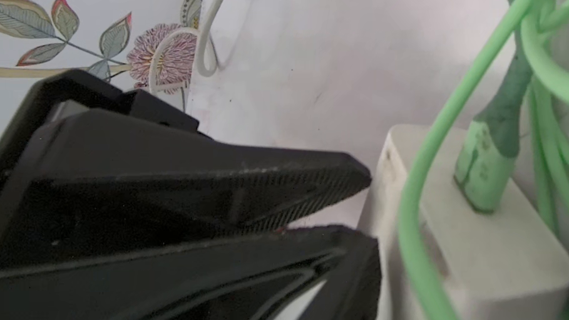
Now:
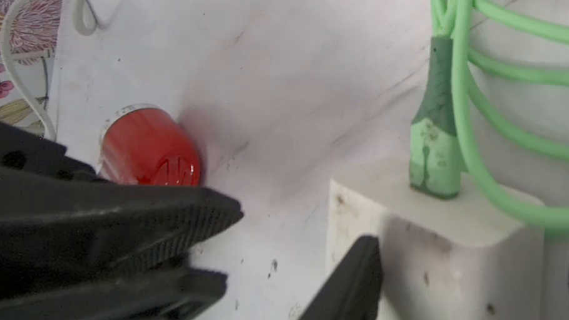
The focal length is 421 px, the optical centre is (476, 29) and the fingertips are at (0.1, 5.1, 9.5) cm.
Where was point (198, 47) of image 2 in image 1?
[288, 97]
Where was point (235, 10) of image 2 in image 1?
[316, 70]
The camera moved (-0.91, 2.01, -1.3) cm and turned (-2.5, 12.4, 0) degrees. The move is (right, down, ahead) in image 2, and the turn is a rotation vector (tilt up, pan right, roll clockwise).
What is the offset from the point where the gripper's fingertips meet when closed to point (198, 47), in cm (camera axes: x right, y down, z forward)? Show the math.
In image 1: (288, 97)
Lens distortion: small, but non-square pixels can throw off triangulation
Estimated depth ~ 24.8 cm
Right of the camera = (x - centre x) * depth / focal length = (198 - 476) * 24.8 / 421 = -16.4 cm
Down from the camera = (y - centre y) * depth / focal length = (47 - 29) * 24.8 / 421 = 1.1 cm
Offset = (right, down, depth) - fingertips = (-16.4, 1.1, 24.8) - (0.1, 5.1, 9.5) = (-16.5, -4.0, 15.3) cm
Between the fingers? no
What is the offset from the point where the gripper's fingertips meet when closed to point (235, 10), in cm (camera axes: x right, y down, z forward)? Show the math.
In image 1: (316, 70)
Lens distortion: small, but non-square pixels can throw off triangulation
Estimated depth ~ 22.3 cm
Right of the camera = (x - centre x) * depth / focal length = (235 - 476) * 22.3 / 421 = -12.8 cm
Down from the camera = (y - centre y) * depth / focal length = (10 - 29) * 22.3 / 421 = -1.0 cm
Offset = (right, down, depth) - fingertips = (-12.8, -1.0, 22.3) - (0.1, 5.1, 9.5) = (-12.9, -6.1, 12.8) cm
Between the fingers? no
